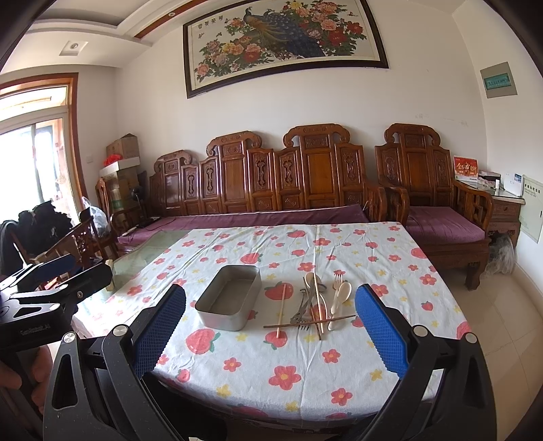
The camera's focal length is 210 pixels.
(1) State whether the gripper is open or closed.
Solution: The gripper is open, with its fingers spread apart.
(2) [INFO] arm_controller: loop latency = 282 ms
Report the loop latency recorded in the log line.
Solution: 282 ms
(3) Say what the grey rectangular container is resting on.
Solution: The grey container is on a table covered with a floral cloth.
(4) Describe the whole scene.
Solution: A bright room with a high ceiling has a table covered in a red-flowered cloth, holding a grey container and some utensils and sticks. Behind it are carved dark wooden seats along the wall, with a large framed floral picture above them. A window is on the left, and dark gripper parts show in the foreground.
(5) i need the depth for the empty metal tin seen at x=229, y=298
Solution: Around 55.6 cm.
